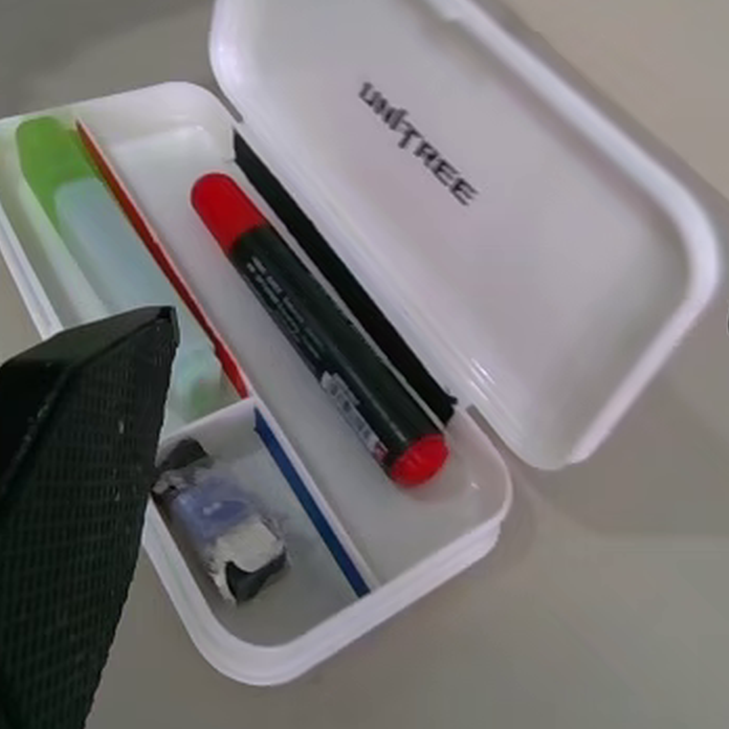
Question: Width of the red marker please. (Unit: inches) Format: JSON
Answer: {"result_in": 0.6}

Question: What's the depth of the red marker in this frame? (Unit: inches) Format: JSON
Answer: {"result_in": 8.5}

